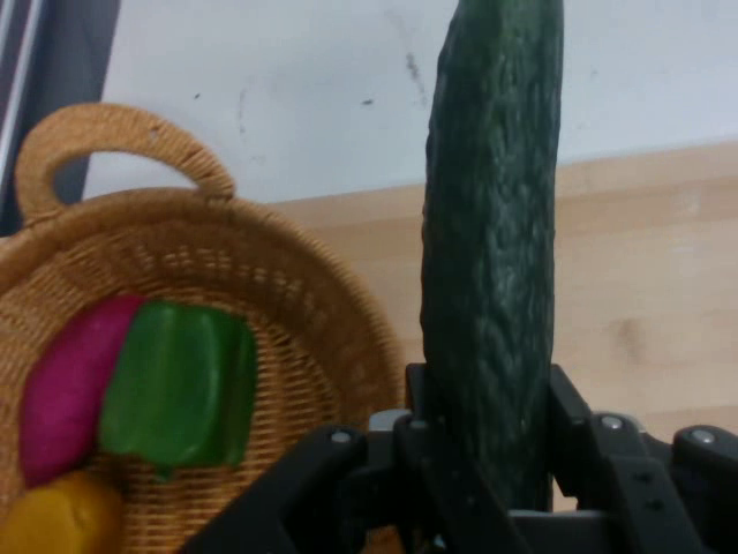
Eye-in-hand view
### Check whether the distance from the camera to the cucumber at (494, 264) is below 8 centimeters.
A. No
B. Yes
A

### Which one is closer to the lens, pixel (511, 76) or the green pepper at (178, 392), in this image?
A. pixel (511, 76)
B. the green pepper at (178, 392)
A

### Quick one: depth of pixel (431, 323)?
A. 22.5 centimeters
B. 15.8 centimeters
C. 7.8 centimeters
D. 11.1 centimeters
B

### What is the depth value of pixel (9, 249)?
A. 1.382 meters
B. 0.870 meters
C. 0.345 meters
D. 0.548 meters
C

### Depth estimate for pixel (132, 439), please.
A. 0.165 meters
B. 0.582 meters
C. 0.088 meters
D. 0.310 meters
D

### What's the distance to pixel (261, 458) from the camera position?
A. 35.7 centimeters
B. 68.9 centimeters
A

